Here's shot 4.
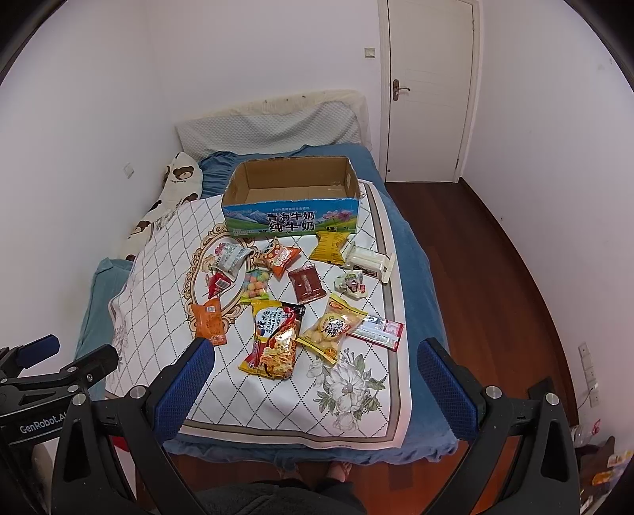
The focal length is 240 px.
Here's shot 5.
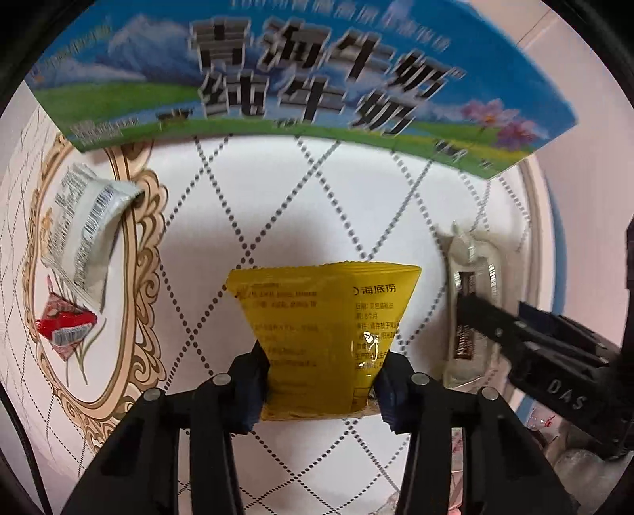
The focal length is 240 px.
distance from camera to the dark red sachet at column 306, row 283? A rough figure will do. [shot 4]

About 19 in

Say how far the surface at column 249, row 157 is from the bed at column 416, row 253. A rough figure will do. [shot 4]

About 61 in

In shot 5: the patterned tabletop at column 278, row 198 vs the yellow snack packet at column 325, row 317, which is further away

The patterned tabletop

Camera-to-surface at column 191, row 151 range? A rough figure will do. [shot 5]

About 5 in

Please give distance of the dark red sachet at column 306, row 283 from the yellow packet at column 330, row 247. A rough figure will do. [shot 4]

About 4 in

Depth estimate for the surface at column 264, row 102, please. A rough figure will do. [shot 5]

About 4 in

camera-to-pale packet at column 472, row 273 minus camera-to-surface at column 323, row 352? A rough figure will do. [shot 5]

About 2 in

